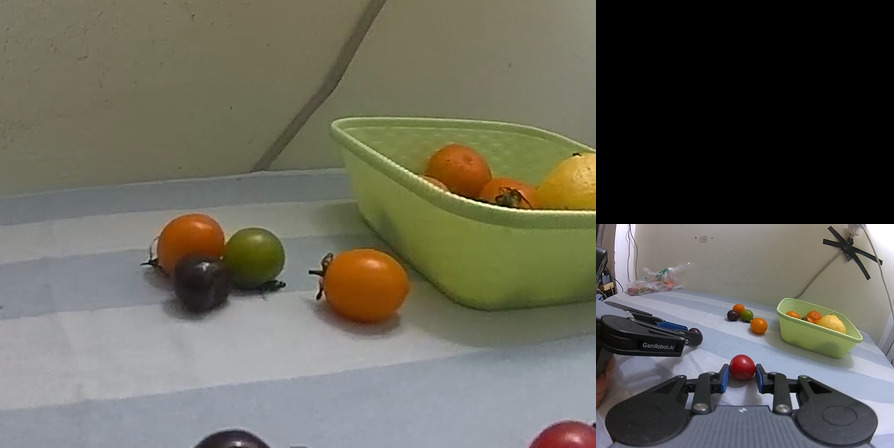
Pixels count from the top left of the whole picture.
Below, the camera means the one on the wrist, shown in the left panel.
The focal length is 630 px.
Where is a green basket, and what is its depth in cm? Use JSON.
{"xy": [512, 257], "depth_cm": 25.5}
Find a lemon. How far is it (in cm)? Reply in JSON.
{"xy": [592, 183], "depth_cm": 26.8}
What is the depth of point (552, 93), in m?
0.506
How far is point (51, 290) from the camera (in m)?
0.287
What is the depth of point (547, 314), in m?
0.273
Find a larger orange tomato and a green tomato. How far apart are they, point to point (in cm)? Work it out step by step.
Larger orange tomato: pixel (367, 284), depth ≈ 25.4 cm
Green tomato: pixel (254, 257), depth ≈ 27.8 cm
Offset across the image ≈ 4.8 cm
Depth offset = 27.8 − 25.4 = 2.4 cm
Total distance = √(offset across the image² + depth offset²) = √(4.8² + 2.4²) = 5.4 cm
